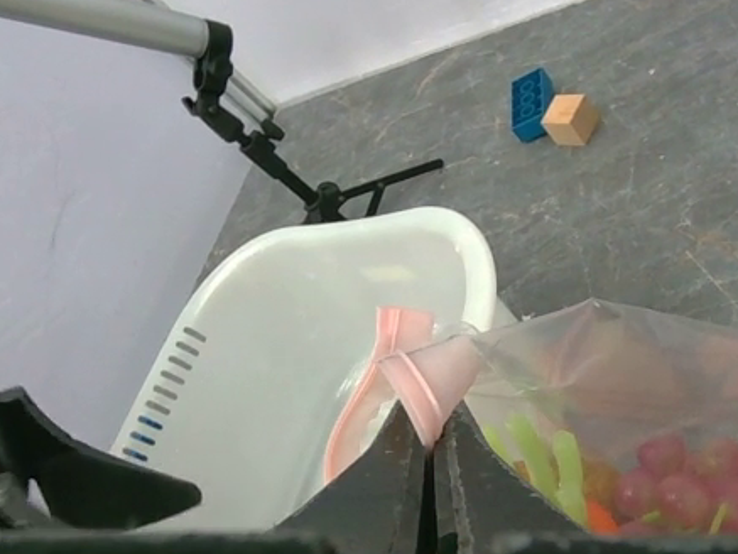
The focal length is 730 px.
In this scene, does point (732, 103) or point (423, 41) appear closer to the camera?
point (732, 103)

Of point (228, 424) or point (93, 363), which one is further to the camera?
point (93, 363)

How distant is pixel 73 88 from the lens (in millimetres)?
912

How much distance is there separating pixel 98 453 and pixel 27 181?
560 millimetres

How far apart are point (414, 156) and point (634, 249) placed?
30.1cm

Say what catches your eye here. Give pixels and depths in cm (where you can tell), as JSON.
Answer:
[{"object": "zip-top bag", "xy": [672, 363]}, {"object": "zipper", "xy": [421, 384], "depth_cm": 12.5}]

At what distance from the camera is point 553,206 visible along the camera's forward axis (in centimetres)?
57.4

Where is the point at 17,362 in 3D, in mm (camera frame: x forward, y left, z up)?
(843, 387, -96)

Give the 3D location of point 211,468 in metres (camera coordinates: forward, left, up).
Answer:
(0.569, 0.120, -0.149)

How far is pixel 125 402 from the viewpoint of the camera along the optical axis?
923 millimetres

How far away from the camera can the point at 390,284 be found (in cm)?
51.6

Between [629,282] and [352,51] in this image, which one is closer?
[629,282]

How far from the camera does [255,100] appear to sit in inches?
42.19

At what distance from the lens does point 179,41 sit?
1.880 ft

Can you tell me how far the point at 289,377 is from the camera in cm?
62.1

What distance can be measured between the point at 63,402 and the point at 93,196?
0.811 ft

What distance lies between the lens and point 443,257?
17.03 inches

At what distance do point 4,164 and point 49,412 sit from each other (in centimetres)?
28.1
